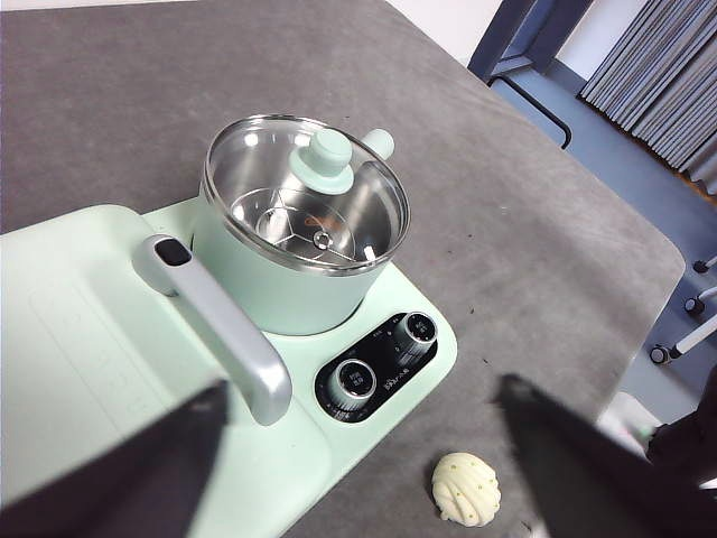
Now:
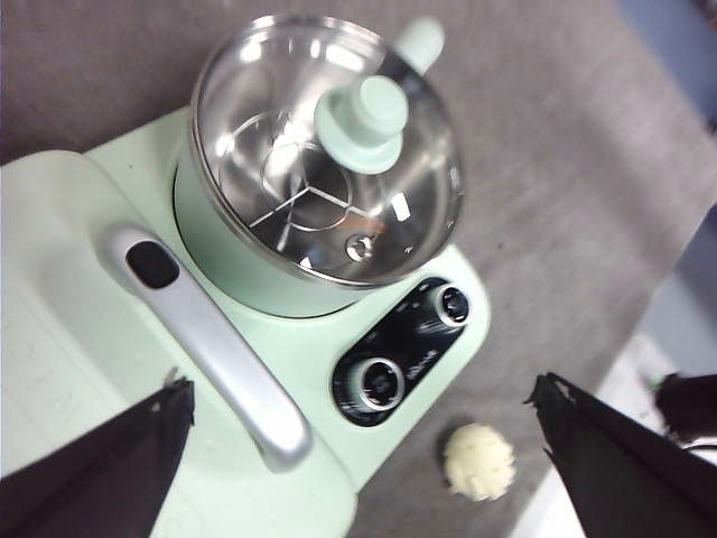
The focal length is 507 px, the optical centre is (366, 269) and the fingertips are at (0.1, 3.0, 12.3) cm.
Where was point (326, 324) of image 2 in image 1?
[314, 340]
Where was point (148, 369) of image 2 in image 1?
[166, 342]
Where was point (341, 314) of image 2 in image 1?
[326, 334]
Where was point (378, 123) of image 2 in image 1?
[331, 153]
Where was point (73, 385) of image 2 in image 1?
[108, 345]
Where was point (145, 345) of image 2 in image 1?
[165, 325]
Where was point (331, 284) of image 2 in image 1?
[305, 267]
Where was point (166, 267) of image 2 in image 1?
[182, 253]
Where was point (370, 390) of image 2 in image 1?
[347, 383]
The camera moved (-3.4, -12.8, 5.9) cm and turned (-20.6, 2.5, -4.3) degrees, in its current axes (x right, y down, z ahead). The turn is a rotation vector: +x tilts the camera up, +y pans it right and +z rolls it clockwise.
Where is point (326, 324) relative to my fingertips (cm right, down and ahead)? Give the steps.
Same point in image 1: (314, 340)
Lens distortion: small
Without the rotation = (314, 340) rotated by (20.6, -2.5, 4.3) degrees = (292, 150)
Parallax in y = 150 - 324 = -174 px
Pixels from centre = 150 - 269 = -119 px
Depth = (focal length × move down - pixels from centre × move ahead) / parallax = (507 × (-12.8) - (-119) × 5.9) / (-174) = (-6489.6 - (-702.1)) / (-174) = -5787.5 / (-174) = 33.3 cm
Right of the camera = (x - centre x) × depth / focal length = (326 - 366) × 33.3 / 507 = -2.6 cm
Down from the camera = (y - centre y) × depth / focal length = (324 - 269) × 33.3 / 507 = 3.6 cm
Offset = (right, down, depth) - fingertips = (-2.6, 3.6, 33.3) - (0.1, 3.0, 12.3) = (-2.7, 0.6, 21.0) cm
Between the fingers? no
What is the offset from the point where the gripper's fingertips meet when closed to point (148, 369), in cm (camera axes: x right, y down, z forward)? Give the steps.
Same point in image 1: (166, 342)
Lens distortion: small
Without the rotation = (166, 342) rotated by (20.6, -2.5, 4.3) degrees = (138, 140)
Parallax in y = 140 - 369 = -229 px
Pixels from centre = 140 - 269 = -129 px
Depth = (focal length × move down - pixels from centre × move ahead) / parallax = (507 × (-12.8) - (-129) × 5.9) / (-229) = (-6489.6 - (-761.1)) / (-229) = -5728.5 / (-229) = 25.0 cm
Right of the camera = (x - centre x) × depth / focal length = (148 - 366) × 25.0 / 507 = -10.7 cm
Down from the camera = (y - centre y) × depth / focal length = (369 - 269) × 25.0 / 507 = 4.9 cm
Offset = (right, down, depth) - fingertips = (-10.7, 4.9, 25.0) - (0.1, 3.0, 12.3) = (-10.8, 1.9, 12.7) cm
Between the fingers? no
